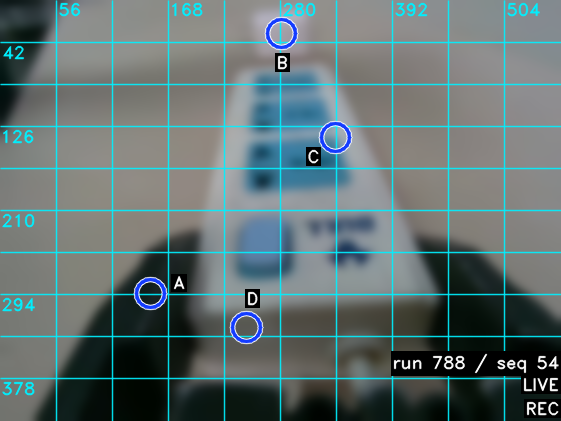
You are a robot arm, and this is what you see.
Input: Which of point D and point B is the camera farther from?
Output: Point B
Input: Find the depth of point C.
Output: 12.8 cm
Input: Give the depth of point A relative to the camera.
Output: 6.4 cm
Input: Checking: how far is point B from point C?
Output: 16.2 cm
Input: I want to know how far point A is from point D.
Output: 2.1 cm
